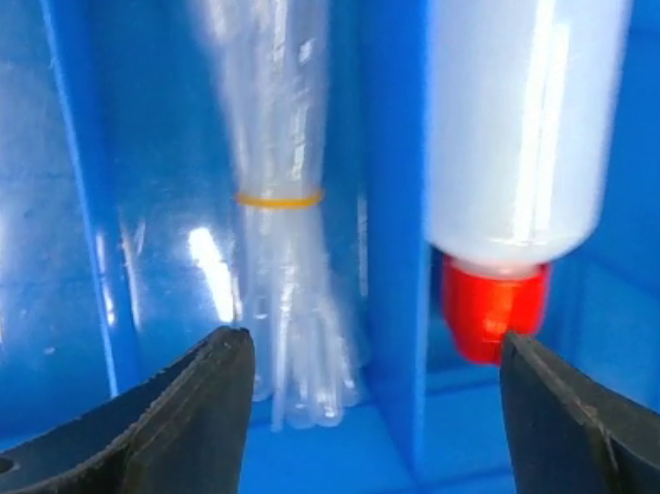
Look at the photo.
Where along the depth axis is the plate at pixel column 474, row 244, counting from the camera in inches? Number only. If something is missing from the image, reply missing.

missing

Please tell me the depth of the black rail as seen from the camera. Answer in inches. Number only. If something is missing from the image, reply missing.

missing

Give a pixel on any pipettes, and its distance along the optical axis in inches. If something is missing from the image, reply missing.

column 279, row 209, 7.6 inches

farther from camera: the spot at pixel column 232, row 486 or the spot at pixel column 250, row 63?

spot at pixel column 250, row 63

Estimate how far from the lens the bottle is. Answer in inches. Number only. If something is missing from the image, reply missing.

6.6

